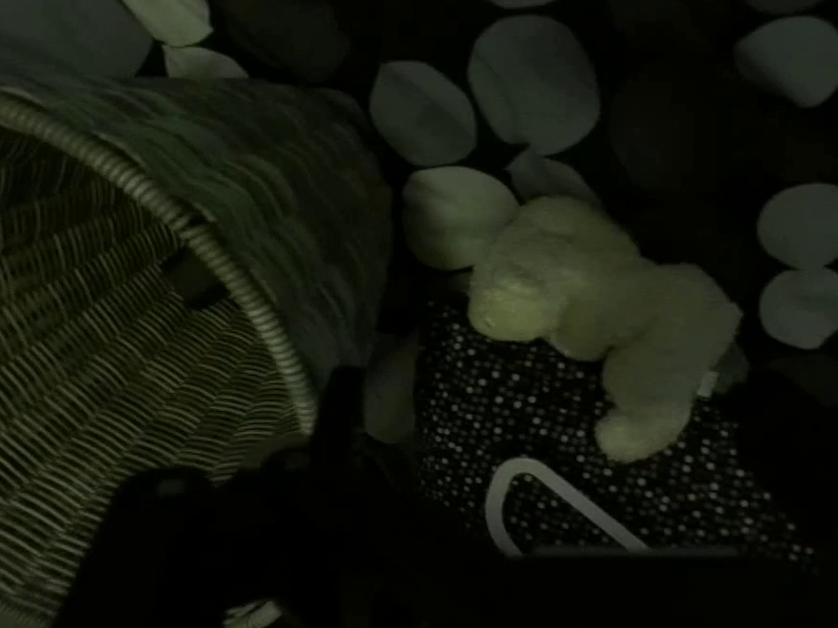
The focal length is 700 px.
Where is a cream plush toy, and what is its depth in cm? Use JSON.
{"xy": [603, 307], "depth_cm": 41.6}
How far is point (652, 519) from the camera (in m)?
0.506
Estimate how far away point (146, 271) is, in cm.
51.3
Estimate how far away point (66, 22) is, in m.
0.479
